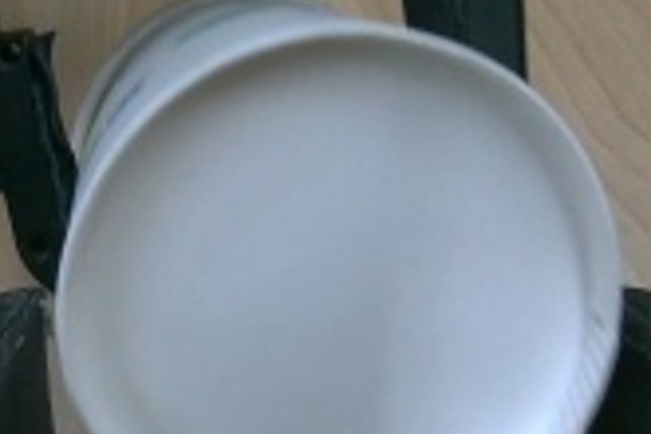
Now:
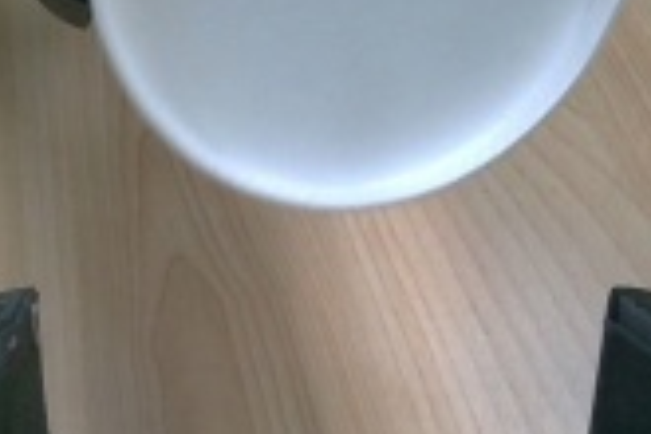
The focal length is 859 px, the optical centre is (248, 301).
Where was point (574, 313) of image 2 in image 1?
hidden
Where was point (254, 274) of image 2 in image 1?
hidden
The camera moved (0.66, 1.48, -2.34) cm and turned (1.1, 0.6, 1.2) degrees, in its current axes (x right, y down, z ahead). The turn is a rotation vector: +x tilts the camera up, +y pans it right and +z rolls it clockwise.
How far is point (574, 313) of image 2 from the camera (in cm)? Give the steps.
Match in image 1: hidden, so can't triangulate
Depth ~ 22.0 cm
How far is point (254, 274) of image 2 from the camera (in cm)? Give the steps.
Match in image 1: hidden, so can't triangulate
Depth ~ 24.8 cm
